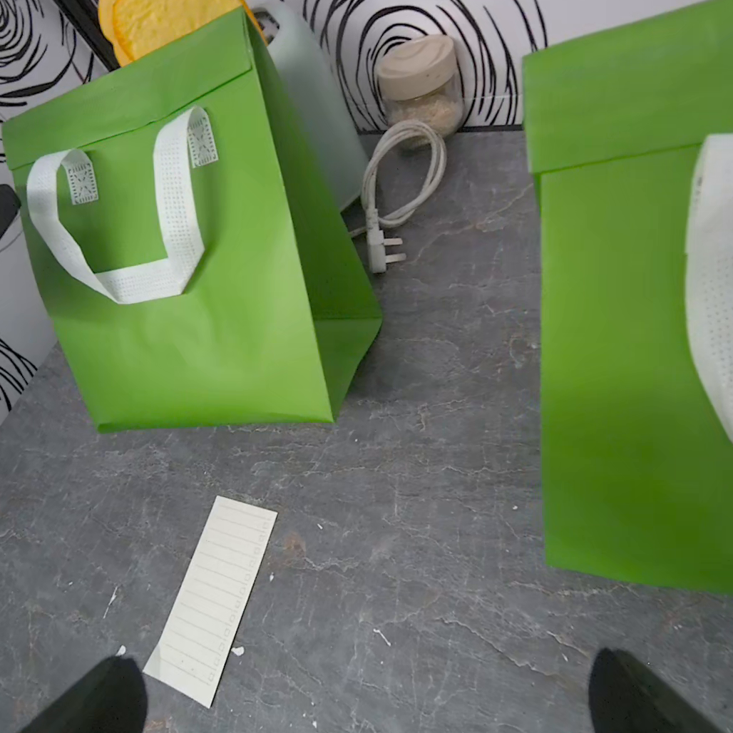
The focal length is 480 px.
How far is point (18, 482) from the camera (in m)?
0.55
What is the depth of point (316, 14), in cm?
53.3
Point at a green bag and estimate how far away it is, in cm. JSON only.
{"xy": [248, 350], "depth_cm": 30.3}
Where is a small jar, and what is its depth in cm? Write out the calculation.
Pixel: (414, 71)
Edge pixels: (381, 94), (456, 83)
Apparent size = sqrt((456 - 381)**2 + (94 - 83)**2) = 76 px
True size ~ 7.6 cm
Distance from the camera = focal length * true size / apparent size = 480 * 7.6 / 76 = 48.0 cm
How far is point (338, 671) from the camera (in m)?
0.33
